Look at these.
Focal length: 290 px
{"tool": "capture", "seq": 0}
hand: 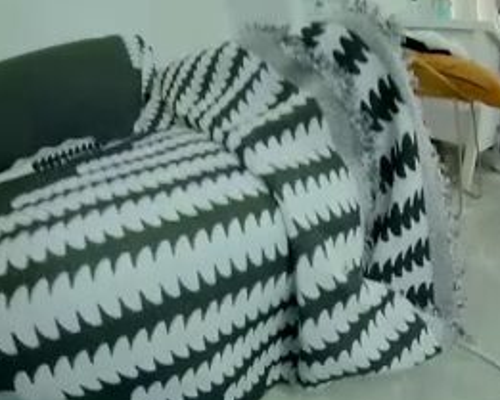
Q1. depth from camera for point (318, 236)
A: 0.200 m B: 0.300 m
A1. B

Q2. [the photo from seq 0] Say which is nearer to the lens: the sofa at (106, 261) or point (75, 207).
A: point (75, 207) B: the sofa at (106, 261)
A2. B

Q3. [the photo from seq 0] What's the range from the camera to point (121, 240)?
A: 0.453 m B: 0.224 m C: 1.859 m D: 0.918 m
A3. B

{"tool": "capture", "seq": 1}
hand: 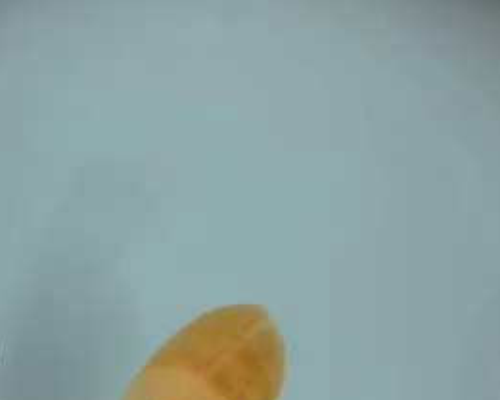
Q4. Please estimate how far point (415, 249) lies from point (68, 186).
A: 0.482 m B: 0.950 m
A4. B

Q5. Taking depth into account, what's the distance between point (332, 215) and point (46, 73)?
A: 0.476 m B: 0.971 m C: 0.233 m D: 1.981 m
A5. B

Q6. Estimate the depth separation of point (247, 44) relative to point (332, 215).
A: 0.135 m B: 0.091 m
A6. A

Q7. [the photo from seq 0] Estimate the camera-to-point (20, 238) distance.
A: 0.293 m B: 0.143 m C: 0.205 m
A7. C

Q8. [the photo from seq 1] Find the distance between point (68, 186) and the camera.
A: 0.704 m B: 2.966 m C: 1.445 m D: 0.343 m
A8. A

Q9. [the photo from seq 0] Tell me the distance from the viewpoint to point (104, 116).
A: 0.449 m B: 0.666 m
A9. B

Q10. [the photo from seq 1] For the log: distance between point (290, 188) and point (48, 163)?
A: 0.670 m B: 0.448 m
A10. A

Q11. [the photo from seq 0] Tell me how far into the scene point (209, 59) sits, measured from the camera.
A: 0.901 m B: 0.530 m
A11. B

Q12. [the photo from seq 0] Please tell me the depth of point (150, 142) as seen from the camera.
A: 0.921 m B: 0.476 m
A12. B

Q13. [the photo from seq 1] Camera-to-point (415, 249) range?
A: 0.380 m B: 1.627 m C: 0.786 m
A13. C

